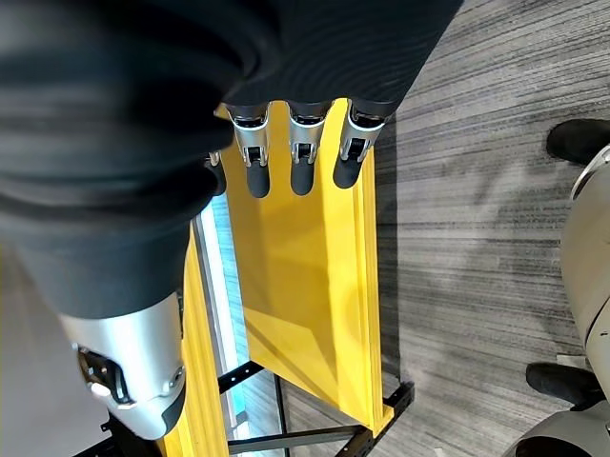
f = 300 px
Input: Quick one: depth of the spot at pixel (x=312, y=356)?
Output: Somewhere near 66.7 centimeters.
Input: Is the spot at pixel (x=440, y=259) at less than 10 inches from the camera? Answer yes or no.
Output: no
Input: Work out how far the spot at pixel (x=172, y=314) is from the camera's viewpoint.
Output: Roughly 6.8 centimeters.
